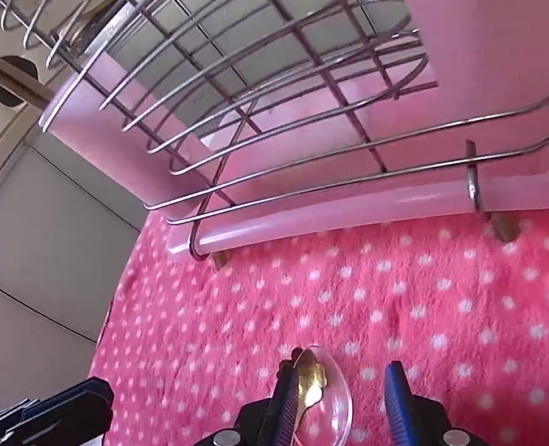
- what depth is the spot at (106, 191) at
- Roughly 952 mm from the viewpoint.
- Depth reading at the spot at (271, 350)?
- 181 mm from the camera.
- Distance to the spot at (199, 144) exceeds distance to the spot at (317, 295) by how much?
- 60 mm behind.
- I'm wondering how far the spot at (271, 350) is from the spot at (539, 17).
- Estimated: 195 mm.
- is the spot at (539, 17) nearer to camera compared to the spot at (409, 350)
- Yep.
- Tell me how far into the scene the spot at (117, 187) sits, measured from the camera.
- 997 mm from the camera.
